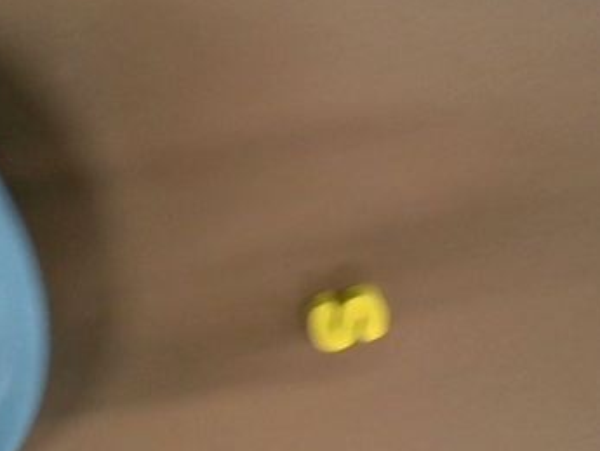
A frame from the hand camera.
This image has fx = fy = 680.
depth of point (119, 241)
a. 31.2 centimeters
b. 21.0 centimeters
b
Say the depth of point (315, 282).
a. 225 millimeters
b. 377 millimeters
a
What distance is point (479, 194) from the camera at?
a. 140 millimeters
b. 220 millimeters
b
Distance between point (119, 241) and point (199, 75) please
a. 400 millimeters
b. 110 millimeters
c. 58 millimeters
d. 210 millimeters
c
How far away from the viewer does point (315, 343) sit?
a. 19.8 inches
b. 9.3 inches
b
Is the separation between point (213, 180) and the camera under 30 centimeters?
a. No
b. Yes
b
